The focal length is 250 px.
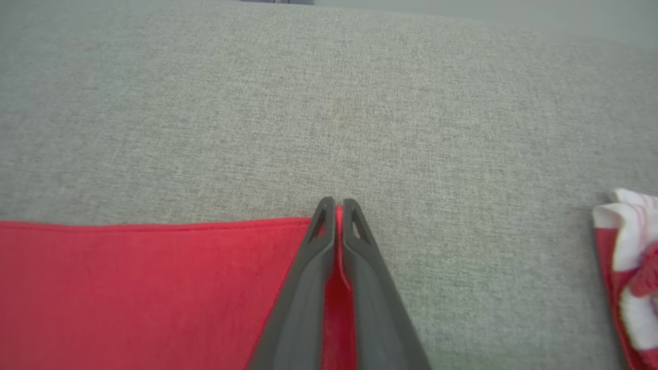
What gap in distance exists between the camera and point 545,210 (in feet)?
0.375

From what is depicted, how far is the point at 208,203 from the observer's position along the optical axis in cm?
11.0

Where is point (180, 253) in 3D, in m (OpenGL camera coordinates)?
(-0.059, -0.028, -0.099)

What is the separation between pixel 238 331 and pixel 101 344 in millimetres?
50

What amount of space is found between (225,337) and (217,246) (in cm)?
3.3

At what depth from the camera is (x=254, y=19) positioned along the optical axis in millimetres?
168

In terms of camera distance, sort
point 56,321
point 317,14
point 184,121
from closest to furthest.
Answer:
1. point 56,321
2. point 184,121
3. point 317,14

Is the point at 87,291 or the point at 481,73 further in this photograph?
the point at 481,73

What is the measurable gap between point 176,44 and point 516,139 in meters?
0.203

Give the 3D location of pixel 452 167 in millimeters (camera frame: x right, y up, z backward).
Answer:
(59, 8, -121)

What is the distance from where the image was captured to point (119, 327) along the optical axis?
3.48 inches

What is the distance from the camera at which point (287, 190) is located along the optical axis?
0.372 feet

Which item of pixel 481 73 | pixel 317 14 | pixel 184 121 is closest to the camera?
pixel 184 121

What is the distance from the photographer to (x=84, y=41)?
0.506 feet

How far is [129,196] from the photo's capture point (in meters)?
0.110

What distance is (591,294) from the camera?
10.1 cm

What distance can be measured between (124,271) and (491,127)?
0.591 ft

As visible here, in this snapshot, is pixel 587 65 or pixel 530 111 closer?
pixel 530 111

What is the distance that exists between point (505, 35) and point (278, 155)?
0.176 m

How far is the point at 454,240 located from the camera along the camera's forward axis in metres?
0.107

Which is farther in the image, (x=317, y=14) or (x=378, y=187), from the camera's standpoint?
(x=317, y=14)

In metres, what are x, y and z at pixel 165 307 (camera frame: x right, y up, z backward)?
(-0.060, -0.046, -0.092)
